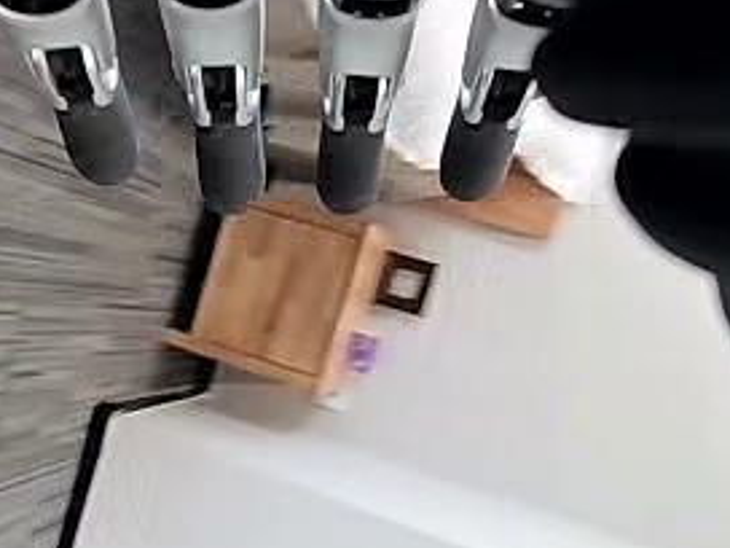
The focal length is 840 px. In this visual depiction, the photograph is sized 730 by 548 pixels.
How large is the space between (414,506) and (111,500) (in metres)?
0.625

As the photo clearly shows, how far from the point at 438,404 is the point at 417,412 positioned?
5.9 cm

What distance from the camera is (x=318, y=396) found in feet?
6.048

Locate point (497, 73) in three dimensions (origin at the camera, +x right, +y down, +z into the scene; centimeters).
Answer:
(2.1, -3.2, 14.0)

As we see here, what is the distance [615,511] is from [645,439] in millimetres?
192

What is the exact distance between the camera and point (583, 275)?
6.831ft

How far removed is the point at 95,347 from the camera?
161.2 cm

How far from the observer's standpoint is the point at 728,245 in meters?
0.096

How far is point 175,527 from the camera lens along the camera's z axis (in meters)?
1.612

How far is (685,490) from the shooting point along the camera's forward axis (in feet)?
6.507

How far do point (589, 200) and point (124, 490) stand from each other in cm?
125.0

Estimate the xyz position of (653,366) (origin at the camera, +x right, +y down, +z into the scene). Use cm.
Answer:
(70.1, 22.8, 203.1)

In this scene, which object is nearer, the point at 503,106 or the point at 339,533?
the point at 503,106

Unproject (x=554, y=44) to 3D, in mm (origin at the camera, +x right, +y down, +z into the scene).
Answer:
(19, -23, 88)

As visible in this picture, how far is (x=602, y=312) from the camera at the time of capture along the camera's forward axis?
206.5cm

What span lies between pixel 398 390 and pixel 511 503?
401 millimetres

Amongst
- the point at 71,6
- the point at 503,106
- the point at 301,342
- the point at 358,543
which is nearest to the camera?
the point at 71,6

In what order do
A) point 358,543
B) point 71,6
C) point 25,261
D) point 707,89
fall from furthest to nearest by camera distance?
point 358,543
point 25,261
point 71,6
point 707,89

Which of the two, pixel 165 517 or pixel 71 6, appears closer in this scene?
pixel 71 6

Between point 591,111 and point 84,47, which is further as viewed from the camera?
point 84,47

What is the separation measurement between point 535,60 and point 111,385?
5.698 ft

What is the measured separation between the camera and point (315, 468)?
5.808ft

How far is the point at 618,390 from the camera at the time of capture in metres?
2.038
